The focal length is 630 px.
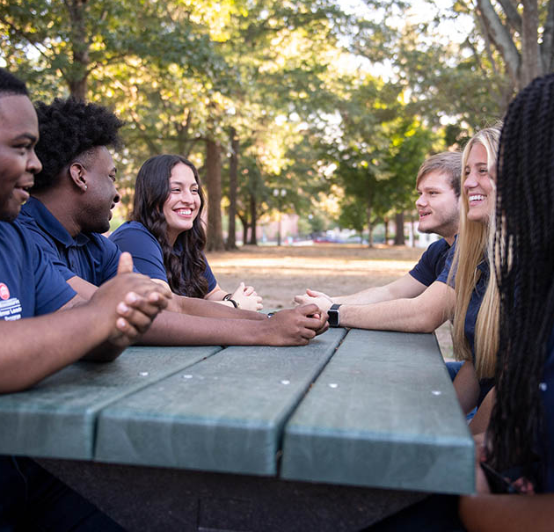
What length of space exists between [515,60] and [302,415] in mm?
9875

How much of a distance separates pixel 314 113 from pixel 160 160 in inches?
809

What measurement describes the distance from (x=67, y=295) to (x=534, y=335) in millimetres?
1386

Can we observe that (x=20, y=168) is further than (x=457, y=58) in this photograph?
No

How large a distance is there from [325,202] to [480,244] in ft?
175

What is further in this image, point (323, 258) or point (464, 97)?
point (323, 258)

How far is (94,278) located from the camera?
2879 millimetres

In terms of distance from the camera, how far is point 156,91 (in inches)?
696

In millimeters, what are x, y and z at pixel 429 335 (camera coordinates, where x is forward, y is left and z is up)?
(2775, -667, -304)

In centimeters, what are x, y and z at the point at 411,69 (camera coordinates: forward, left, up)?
(1738, -370, 540)

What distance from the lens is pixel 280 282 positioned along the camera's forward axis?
13.2 meters

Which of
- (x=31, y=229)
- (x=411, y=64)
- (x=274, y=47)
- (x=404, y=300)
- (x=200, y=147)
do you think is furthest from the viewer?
(x=200, y=147)

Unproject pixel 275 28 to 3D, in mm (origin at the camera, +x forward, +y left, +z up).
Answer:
(21780, 46, 8159)

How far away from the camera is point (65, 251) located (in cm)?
269

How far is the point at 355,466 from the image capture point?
1157 millimetres

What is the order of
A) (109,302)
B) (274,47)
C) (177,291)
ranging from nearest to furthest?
(109,302)
(177,291)
(274,47)

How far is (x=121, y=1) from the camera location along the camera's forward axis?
13.0 meters

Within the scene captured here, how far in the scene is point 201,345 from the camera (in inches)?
90.0

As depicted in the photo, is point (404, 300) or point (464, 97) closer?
point (404, 300)

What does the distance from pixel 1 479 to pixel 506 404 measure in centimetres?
125

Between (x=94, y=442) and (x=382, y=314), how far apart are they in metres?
1.86

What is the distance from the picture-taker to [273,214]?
45.2 m

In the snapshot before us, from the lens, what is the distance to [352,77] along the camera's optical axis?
80.7 ft
